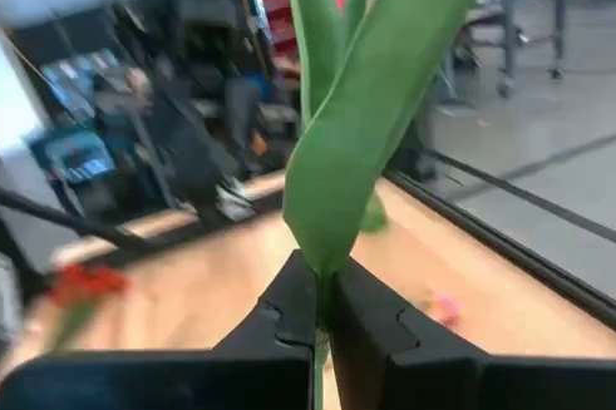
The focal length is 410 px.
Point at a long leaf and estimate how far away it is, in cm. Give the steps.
Pixel: (414, 16)
Edges: (330, 91), (404, 128)
Apparent size = √((404 − 330)² + (128 − 91)²) = 83 px
Actual size ≈ 1.8 cm
Distance = focal length × actual size ÷ apparent size = 410 × 1.8 ÷ 83 = 8.9 cm
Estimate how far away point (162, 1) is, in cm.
37.0
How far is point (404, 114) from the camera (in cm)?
8.7
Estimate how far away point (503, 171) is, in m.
2.461
